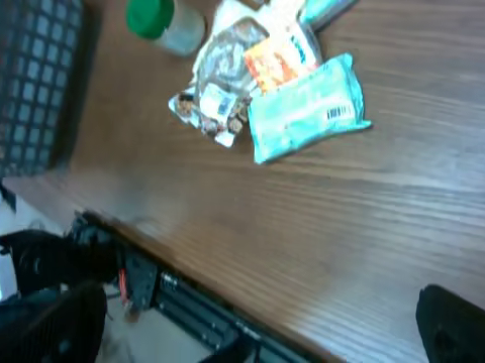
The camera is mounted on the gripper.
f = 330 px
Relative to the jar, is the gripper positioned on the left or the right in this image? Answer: Right
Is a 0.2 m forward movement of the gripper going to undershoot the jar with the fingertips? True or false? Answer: True
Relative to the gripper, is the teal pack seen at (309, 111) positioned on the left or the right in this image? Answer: Right
